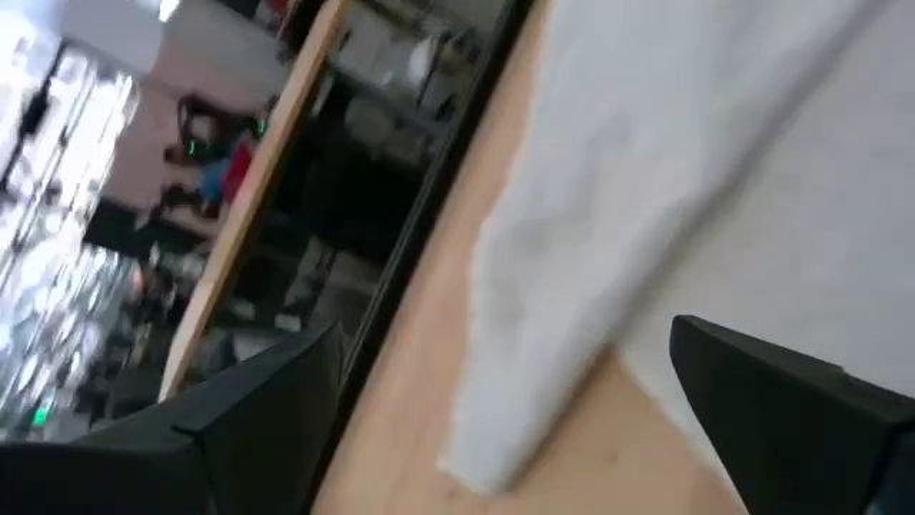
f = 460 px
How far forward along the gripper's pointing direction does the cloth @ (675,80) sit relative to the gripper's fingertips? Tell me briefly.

Still 170 millimetres.

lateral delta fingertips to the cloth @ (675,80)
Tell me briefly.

105 millimetres to the right, more or less.

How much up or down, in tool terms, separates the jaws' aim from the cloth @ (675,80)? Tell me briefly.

Roughly 63 millimetres up.

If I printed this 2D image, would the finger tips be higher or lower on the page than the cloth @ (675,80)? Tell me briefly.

In the 2D image, the finger tips appear lower than the cloth @ (675,80).

